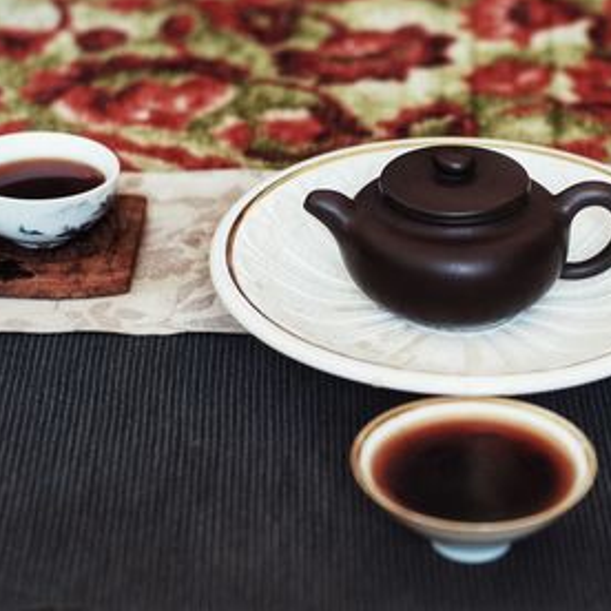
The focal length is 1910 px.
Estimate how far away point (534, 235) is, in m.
0.781
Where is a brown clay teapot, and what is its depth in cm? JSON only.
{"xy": [465, 233], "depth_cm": 77.1}
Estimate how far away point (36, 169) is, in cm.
89.0
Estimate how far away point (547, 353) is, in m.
0.792
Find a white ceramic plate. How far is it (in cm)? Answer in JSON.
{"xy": [432, 359], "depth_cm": 78.7}
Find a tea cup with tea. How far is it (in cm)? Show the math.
Position in the image: (472, 472)
Endpoints: (353, 465), (594, 477)
Size in the image = sqrt((594 - 353)**2 + (477 - 465)**2) = 241 px
Actual size ~ 9.1 cm
Distance from the camera = focal length * actual size / size in the image = 1910 * 9.1 / 241 = 72.1 cm
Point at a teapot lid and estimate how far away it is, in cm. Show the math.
Position in the image: (454, 184)
Endpoints: (379, 182), (527, 187)
Size in the image = sqrt((527 - 379)**2 + (187 - 182)**2) = 148 px
Actual size ~ 6.0 cm
Distance from the camera = focal length * actual size / size in the image = 1910 * 6.0 / 148 = 77.4 cm
